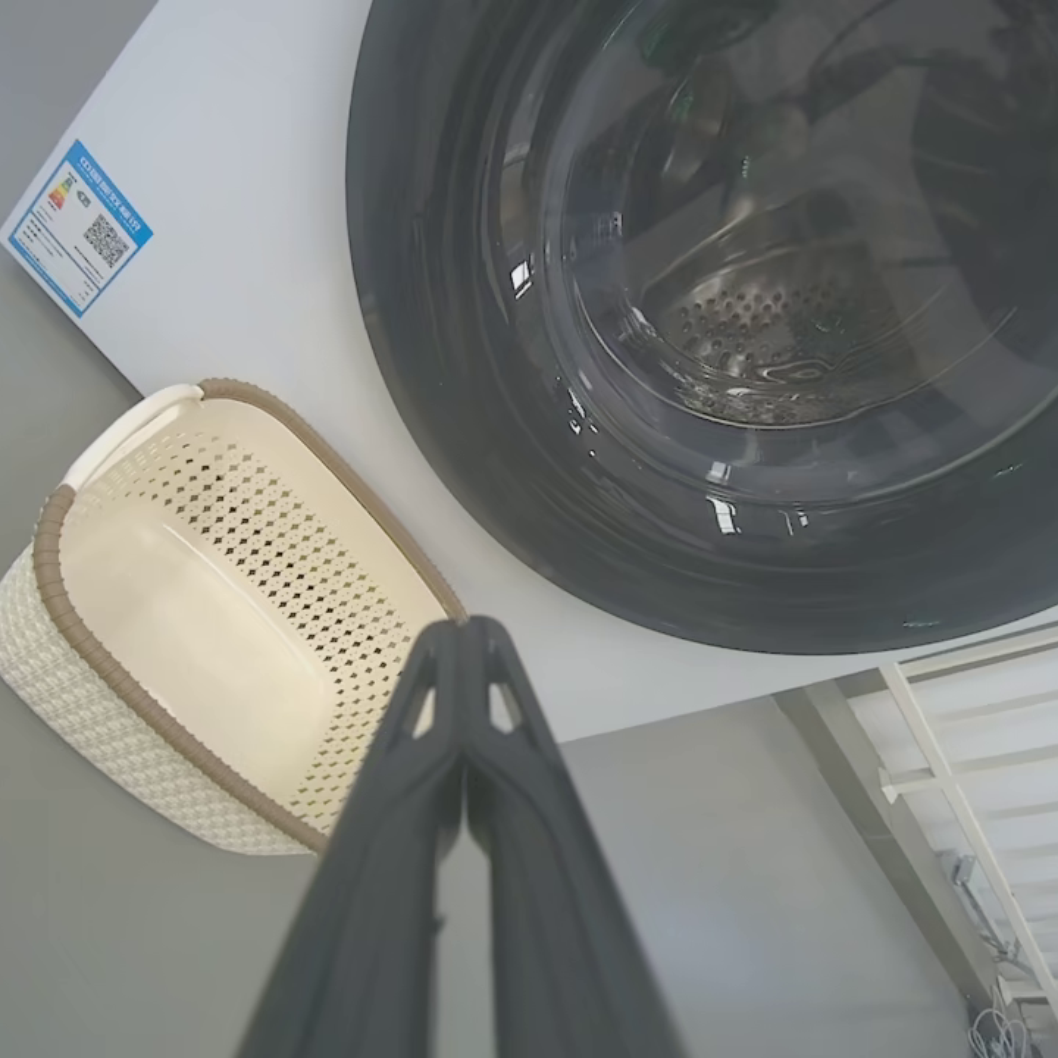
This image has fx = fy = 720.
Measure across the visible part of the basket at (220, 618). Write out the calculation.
Real span ~ 23.6 cm
Edge pixels: (113, 780), (331, 453)
Span in pixels = sqrt((331 - 113)**2 + (780 - 453)**2) = 393 px
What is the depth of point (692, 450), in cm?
44.3
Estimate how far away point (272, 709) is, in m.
0.537
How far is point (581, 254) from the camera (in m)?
0.396
